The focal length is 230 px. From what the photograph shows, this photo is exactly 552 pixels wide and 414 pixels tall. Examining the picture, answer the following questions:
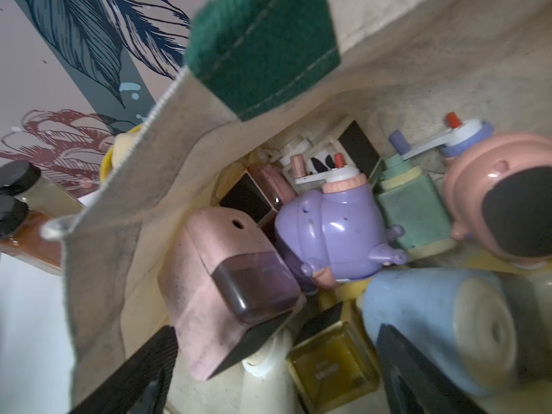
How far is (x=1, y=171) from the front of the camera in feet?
0.846

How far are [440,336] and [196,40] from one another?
0.146 metres

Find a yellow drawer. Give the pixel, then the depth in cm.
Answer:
(331, 357), 15.0 cm

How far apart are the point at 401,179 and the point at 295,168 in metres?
0.092

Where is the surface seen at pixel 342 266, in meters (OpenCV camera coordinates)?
(0.047, 0.039, 0.163)

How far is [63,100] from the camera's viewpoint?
33.8 centimetres

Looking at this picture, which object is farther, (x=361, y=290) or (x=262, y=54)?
(x=361, y=290)

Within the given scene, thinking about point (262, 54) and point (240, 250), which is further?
point (240, 250)

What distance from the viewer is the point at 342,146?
7.50 inches

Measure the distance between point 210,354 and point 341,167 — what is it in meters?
0.144

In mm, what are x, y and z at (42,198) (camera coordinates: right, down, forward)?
(-267, -9, 267)

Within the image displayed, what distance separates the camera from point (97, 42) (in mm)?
315

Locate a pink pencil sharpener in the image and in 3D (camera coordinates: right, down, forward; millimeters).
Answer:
[213,272], at (-34, 33, 127)

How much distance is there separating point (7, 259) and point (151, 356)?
0.411m

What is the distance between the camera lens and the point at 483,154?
149mm

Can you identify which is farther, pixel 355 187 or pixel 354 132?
pixel 354 132

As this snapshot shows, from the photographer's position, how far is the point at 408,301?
124mm

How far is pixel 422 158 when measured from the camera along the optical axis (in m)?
0.202

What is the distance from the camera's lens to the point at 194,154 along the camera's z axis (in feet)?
0.350
